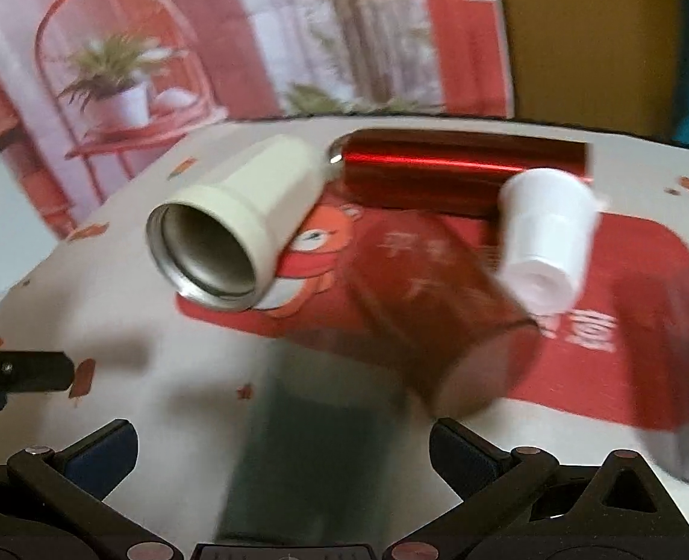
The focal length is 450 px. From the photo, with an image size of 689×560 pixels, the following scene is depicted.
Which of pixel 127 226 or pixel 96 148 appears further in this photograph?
pixel 96 148

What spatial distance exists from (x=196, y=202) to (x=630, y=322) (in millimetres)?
264

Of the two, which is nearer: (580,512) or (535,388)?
(580,512)

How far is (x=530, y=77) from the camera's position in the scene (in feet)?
1.815

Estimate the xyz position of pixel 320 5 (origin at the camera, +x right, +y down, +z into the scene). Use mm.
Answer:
(-23, -410, 580)

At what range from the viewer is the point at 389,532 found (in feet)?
0.571

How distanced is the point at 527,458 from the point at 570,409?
0.137 m

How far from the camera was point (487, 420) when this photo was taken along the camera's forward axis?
0.675ft

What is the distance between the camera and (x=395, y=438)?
209 millimetres

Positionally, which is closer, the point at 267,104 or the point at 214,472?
the point at 214,472

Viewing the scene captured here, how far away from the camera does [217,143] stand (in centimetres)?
54.2

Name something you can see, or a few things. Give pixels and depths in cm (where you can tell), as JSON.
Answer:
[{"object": "clear red tumbler", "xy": [444, 305]}, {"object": "printed backdrop", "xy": [245, 16], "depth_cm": 61.3}, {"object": "red bear mat", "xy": [636, 269], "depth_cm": 25.2}, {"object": "shiny red metal bottle", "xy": [462, 170], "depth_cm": 29.3}, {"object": "small white plastic cup", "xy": [546, 236], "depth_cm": 22.4}]

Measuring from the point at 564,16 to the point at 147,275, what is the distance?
554mm

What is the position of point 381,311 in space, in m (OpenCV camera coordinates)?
(0.023, 0.019, 0.273)

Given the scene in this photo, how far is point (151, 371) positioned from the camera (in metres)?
0.275

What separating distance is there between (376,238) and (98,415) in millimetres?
230

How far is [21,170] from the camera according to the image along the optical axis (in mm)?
920

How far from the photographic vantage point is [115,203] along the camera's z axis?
0.492 meters
